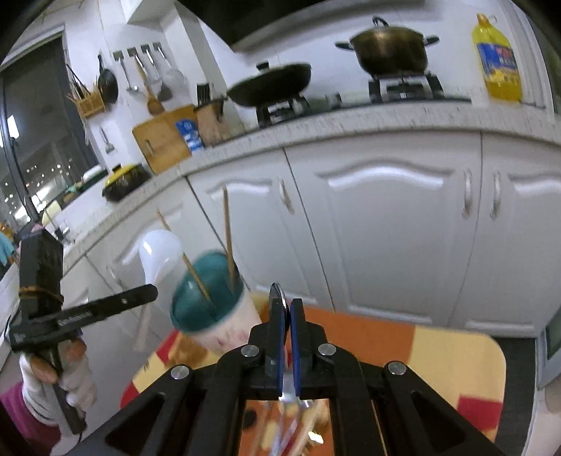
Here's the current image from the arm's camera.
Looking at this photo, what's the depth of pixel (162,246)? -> 0.227 m
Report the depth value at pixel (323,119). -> 0.404 m
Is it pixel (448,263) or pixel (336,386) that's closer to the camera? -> pixel (336,386)
